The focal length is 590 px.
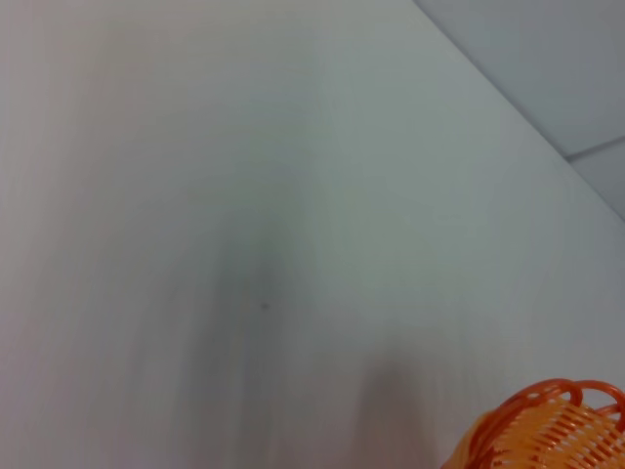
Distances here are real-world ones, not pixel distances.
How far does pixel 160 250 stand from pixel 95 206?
0.083 ft

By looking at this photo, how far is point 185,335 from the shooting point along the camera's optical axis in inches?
7.62

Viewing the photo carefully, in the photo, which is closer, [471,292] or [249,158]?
[249,158]

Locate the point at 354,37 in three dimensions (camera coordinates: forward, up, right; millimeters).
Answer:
(331, 111, 27)

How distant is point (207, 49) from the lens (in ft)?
0.79

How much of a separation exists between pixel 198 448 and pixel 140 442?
0.02 metres

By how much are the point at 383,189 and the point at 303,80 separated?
69 millimetres

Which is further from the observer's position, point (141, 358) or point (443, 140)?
point (443, 140)

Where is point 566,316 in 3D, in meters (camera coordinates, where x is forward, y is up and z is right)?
(0.445, -0.058, 0.193)

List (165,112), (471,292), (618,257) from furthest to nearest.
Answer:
(618,257) → (471,292) → (165,112)

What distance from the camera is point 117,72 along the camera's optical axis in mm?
204

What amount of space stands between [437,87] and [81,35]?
252mm

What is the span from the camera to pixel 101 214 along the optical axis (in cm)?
18.4

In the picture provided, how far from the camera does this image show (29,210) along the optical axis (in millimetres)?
168

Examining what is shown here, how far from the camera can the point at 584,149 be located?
0.53 metres

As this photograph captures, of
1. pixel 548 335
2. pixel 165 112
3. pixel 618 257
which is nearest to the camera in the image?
pixel 165 112

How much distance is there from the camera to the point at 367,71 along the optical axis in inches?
13.00

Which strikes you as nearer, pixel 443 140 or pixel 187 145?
pixel 187 145

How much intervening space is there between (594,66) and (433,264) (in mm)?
232

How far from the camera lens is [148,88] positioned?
0.697ft

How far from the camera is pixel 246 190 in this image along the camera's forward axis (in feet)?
0.77

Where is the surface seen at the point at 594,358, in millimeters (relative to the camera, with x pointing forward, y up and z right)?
(462, -93, 221)

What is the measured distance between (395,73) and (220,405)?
0.23 meters
